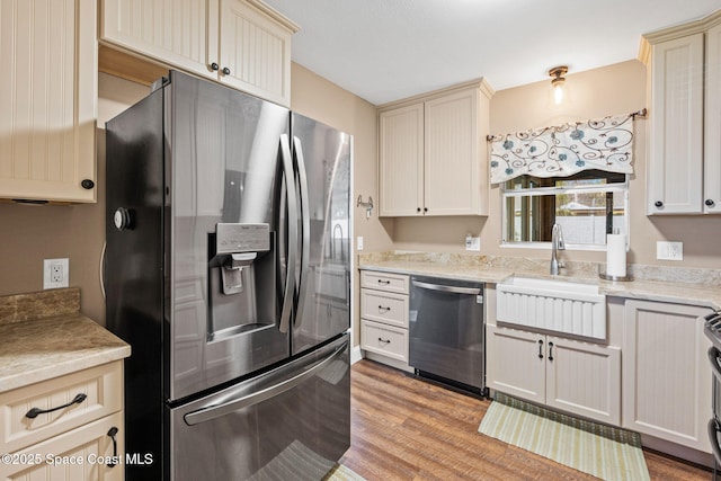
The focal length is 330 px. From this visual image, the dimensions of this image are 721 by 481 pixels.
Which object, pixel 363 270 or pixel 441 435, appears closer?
pixel 441 435

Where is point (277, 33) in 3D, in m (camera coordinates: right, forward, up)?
(-0.48, 1.90, 1.20)

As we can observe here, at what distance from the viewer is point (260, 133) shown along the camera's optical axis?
4.09ft

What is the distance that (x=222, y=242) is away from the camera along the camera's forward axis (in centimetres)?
113

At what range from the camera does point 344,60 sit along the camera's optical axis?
7.99 ft

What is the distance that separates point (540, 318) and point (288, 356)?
1663 mm

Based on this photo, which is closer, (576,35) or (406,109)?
(576,35)

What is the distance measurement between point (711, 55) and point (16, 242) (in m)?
3.62

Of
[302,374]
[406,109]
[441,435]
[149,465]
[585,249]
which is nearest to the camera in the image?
[149,465]

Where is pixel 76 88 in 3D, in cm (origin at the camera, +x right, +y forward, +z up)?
(-100, 116, 53)

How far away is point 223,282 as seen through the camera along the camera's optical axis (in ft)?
3.89

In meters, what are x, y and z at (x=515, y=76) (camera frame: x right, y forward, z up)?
(1.24, 2.64, 1.32)

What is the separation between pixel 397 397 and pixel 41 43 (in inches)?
105

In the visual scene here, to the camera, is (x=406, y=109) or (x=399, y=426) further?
(x=406, y=109)

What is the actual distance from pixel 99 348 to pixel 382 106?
9.93ft

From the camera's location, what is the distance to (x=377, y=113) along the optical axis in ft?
11.1

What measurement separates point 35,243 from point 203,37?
116cm

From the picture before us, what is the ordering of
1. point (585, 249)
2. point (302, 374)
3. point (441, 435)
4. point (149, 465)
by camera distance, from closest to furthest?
point (149, 465)
point (302, 374)
point (441, 435)
point (585, 249)

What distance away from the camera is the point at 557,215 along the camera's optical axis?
2.75 m

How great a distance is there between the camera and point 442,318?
2.57m

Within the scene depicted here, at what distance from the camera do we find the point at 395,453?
187 centimetres

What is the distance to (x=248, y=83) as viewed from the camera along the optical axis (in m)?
1.74

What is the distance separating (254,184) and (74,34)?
0.80m
